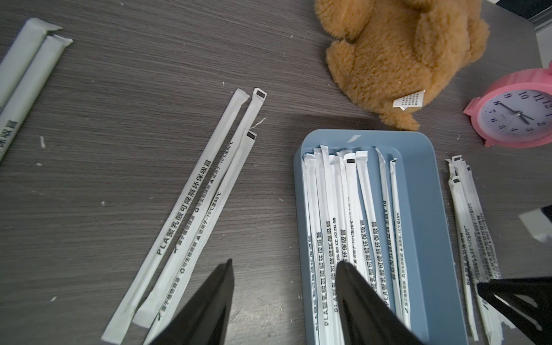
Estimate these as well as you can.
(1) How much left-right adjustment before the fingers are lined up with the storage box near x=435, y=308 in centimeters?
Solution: right by 19
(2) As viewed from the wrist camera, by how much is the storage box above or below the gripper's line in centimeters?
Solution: down by 16
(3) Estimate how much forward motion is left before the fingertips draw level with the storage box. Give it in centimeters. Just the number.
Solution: 7
